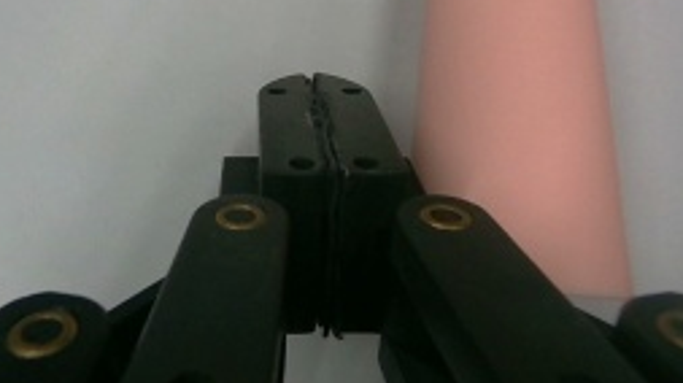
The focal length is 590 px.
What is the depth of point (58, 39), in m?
0.13
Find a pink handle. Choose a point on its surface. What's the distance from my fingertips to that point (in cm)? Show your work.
Where the fingertips would meet: at (323, 184), depth ≈ 11.2 cm
Pink handle: at (514, 71), depth ≈ 9.0 cm
Forward = object depth − fingertip depth = 9.0 − 11.2 = -2.2 cm
Right of the fingertips ≈ 2.7 cm
Down from the fingertips ≈ -1.9 cm
Total distance = √(forward² + right² + down²) = √((-2.2)² + 2.7² + (-1.9)²) = 4.0 cm
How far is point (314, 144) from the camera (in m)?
0.09
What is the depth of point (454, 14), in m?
0.10
